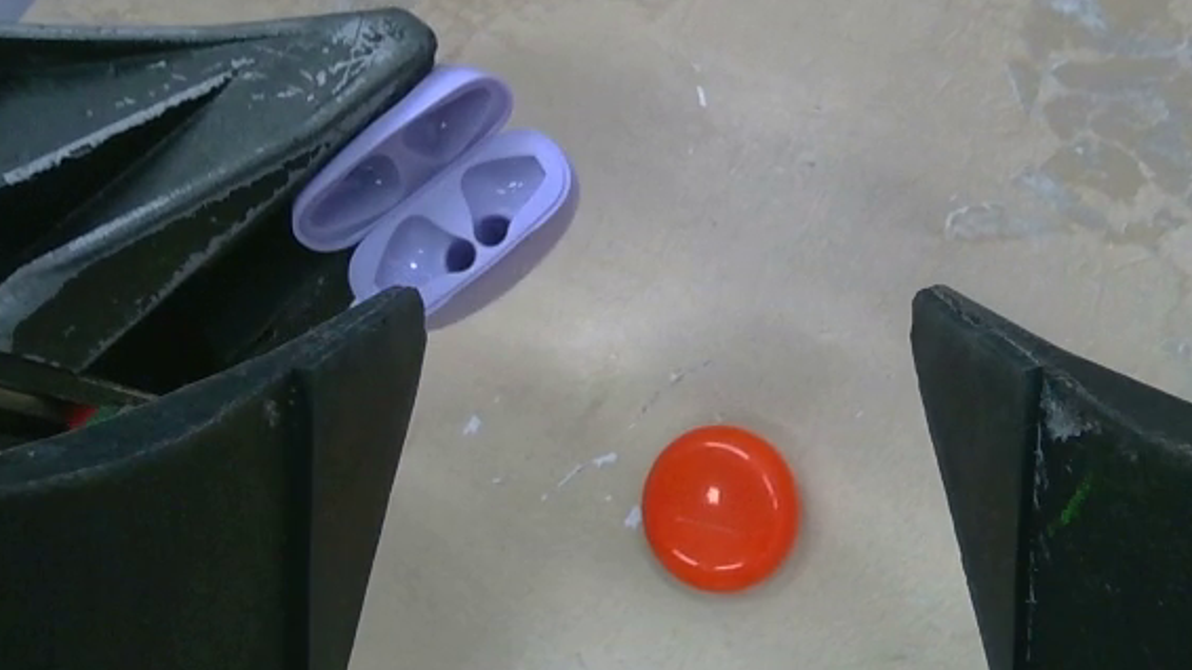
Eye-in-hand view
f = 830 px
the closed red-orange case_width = 5cm
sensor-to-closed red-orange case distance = 25cm
